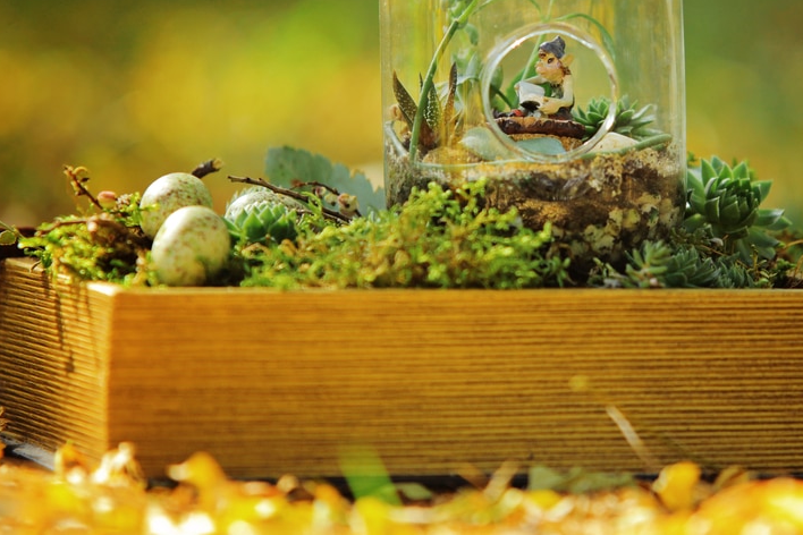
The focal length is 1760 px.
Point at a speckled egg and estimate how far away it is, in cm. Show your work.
Pixel: (191, 247)
Edges: (158, 281), (220, 217)
Apparent size = √((220 − 158)² + (281 − 217)²) = 89 px
True size ≈ 2.9 cm
Distance from the camera = focal length × true size / apparent size = 1760 × 2.9 / 89 = 57.3 cm
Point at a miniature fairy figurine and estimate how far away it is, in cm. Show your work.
Pixel: (549, 83)
Edges: (544, 117), (556, 36)
Apparent size = √((556 − 544)² + (117 − 36)²) = 82 px
True size ≈ 2.9 cm
Distance from the camera = focal length × true size / apparent size = 1760 × 2.9 / 82 = 62.2 cm
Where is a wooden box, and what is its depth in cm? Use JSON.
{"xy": [440, 374], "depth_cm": 55.1}
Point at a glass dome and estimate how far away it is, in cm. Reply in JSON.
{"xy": [539, 50], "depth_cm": 62.3}
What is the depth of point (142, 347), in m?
0.545
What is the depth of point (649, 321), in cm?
55.6
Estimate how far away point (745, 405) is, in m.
0.562
